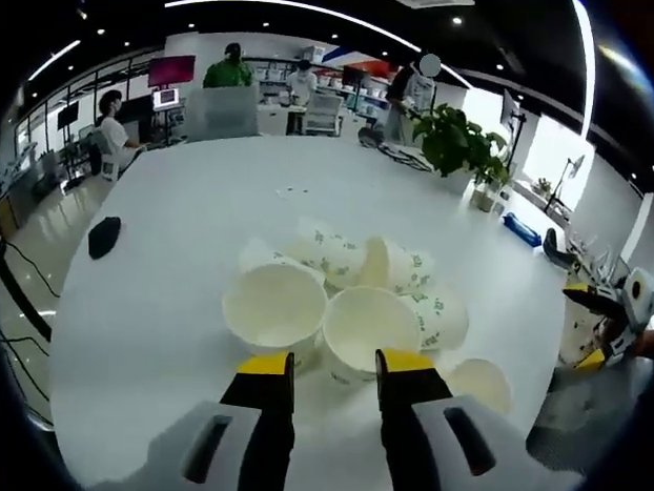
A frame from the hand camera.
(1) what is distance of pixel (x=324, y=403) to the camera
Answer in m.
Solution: 0.163 m.
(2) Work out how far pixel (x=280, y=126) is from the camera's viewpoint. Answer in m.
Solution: 2.471 m.
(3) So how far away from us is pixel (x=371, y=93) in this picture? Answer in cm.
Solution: 460.9 cm.
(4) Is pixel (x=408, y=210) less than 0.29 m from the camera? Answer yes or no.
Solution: No.
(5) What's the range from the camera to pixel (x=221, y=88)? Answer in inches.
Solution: 40.2 in.
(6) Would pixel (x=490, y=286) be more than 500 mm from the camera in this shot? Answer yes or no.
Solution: No.
